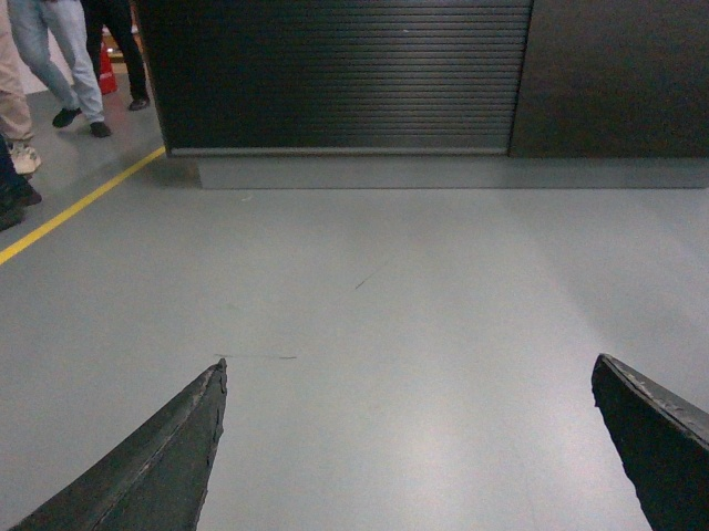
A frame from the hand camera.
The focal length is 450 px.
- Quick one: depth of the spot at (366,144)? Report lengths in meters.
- 1.710 m
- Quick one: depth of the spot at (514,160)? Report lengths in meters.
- 1.777 m
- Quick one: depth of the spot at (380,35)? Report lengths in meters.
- 1.520 m
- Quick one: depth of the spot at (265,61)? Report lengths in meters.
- 1.570 m
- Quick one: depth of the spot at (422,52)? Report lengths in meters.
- 1.543 m
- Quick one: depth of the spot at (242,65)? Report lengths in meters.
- 1.581 m
